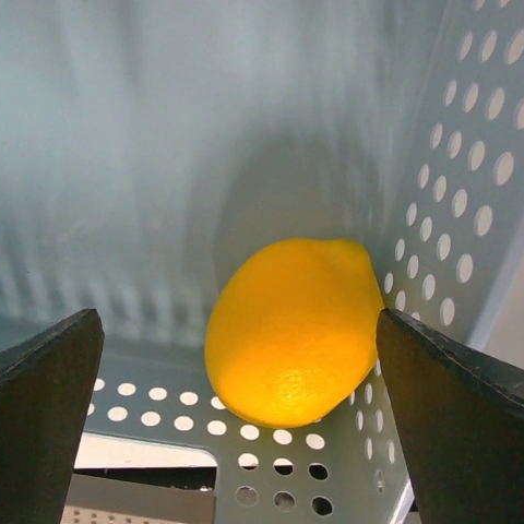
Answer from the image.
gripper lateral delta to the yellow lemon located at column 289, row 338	right 18 millimetres
